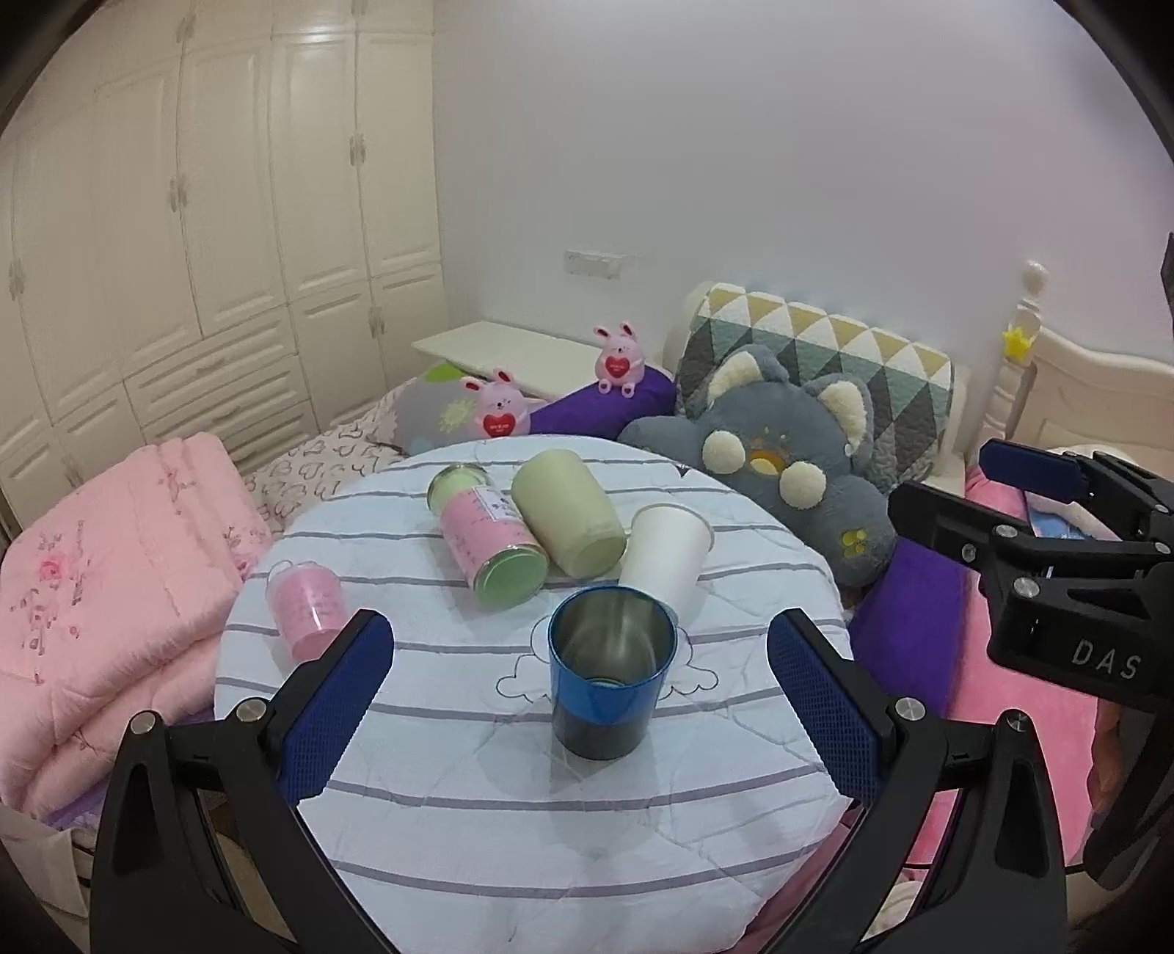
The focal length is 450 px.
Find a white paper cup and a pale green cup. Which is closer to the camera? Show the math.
White paper cup: pixel (666, 552), depth ~ 33.6 cm
Pale green cup: pixel (569, 511), depth ~ 37.5 cm
Compare the depths: 33.6 < 37.5
Closer to the camera: white paper cup
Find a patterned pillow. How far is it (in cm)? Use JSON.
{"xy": [822, 346], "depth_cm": 87.7}
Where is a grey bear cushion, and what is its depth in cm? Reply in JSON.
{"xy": [789, 456], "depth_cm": 81.8}
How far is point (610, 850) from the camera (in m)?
0.20
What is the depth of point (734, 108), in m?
0.84
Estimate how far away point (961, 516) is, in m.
0.10
